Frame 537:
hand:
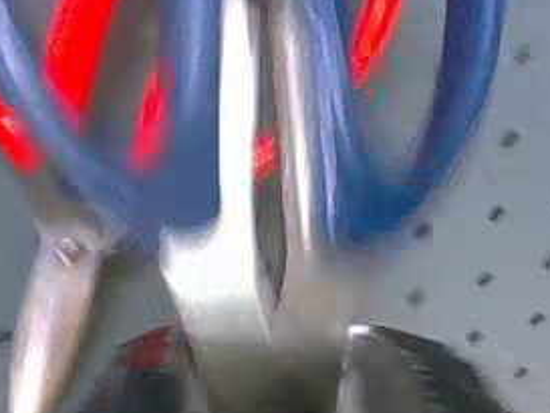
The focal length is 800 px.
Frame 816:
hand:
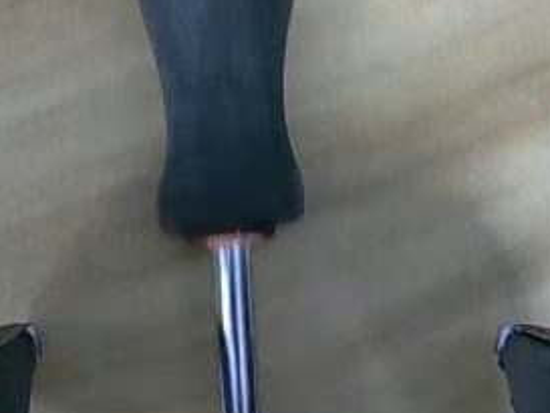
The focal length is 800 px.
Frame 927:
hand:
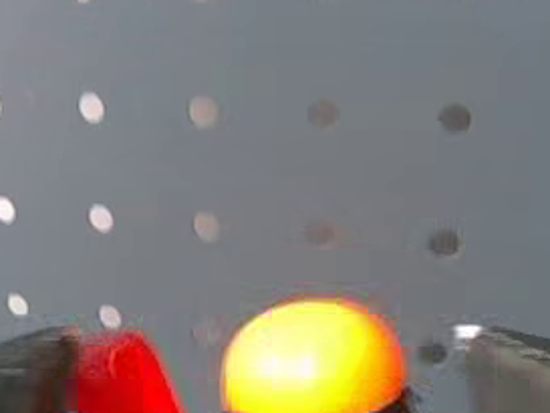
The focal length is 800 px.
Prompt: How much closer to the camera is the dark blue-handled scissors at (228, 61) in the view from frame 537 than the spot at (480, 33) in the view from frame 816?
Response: 0.023 m

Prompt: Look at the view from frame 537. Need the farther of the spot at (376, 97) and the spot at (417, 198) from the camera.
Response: The spot at (376, 97)

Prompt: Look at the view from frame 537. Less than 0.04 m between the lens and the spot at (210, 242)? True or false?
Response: False

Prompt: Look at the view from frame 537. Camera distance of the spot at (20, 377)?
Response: 0.196 m

